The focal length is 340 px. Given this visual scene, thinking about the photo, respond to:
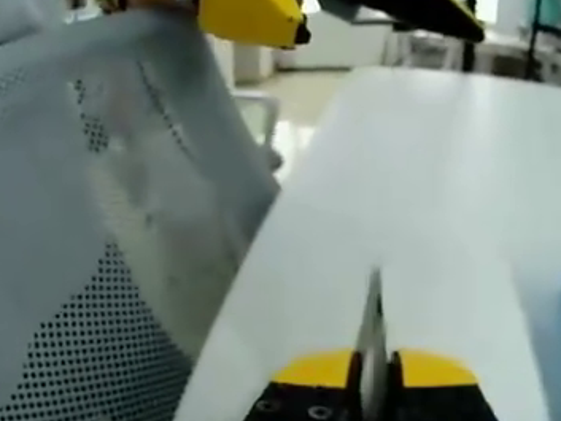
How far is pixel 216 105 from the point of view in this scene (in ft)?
0.720

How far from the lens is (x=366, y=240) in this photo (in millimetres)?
189

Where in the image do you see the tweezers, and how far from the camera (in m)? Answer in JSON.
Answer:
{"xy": [371, 328], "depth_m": 0.139}

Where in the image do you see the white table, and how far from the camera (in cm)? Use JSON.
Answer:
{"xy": [447, 178], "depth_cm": 23.7}

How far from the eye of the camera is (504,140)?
288mm

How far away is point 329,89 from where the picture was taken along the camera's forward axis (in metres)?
3.351

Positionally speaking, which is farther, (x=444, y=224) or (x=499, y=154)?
(x=499, y=154)

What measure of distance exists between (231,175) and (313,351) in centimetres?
12.9

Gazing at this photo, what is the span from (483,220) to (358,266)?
0.306 feet

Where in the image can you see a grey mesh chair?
[35,258]

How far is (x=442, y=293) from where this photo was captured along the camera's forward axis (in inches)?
5.80

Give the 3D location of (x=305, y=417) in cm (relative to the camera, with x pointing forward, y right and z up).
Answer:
(6.6, 0.3, -4.7)

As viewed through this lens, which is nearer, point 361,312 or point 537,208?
point 361,312

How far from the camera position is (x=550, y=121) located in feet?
1.091

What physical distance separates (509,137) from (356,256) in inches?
10.05

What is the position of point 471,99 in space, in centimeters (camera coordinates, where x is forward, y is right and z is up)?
(41.7, 27.4, 16.5)

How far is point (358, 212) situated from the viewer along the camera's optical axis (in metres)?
0.214

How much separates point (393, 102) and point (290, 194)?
259mm

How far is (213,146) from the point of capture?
0.214 metres

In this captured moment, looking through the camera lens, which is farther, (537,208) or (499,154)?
(499,154)
